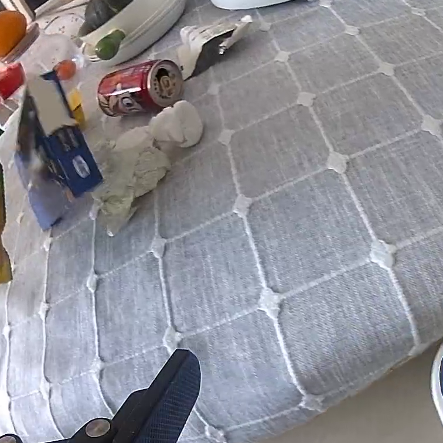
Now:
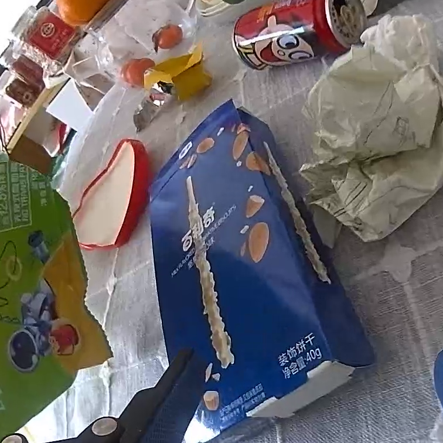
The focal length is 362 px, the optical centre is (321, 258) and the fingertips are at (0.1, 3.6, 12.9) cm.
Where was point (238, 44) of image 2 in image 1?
[100, 100]
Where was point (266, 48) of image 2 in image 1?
[116, 105]
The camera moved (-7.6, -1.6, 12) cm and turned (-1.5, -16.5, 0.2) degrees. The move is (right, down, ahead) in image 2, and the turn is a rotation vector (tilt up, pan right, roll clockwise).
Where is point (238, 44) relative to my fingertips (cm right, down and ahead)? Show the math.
Match in image 1: (100, 100)
Lens distortion: too large to triangulate
Depth ≈ 22.4 cm
Right of the camera ≈ -6.0 cm
Down from the camera ≈ -15.5 cm
Offset = (right, down, depth) - fingertips = (-6.0, -15.5, 22.4) - (0.1, 3.6, 12.9) = (-6.1, -19.1, 9.5) cm
Between the fingers? no
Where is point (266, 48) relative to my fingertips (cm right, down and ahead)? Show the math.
Match in image 1: (116, 105)
Lens distortion: too large to triangulate
Depth ≈ 21.8 cm
Right of the camera ≈ -3.8 cm
Down from the camera ≈ -14.5 cm
Offset = (right, down, depth) - fingertips = (-3.8, -14.5, 21.8) - (0.1, 3.6, 12.9) = (-3.9, -18.1, 8.9) cm
Between the fingers? no
